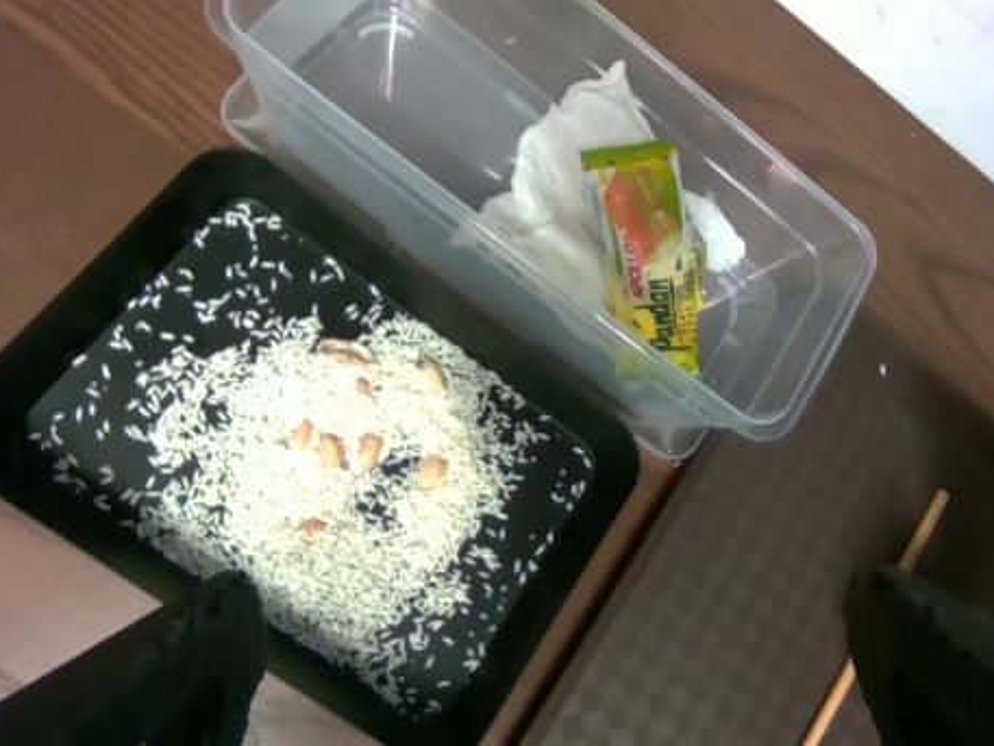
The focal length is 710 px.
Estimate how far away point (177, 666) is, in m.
0.07
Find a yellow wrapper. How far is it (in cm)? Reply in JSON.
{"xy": [649, 257], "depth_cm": 39.7}
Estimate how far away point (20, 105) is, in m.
0.36
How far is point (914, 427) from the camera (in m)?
0.47
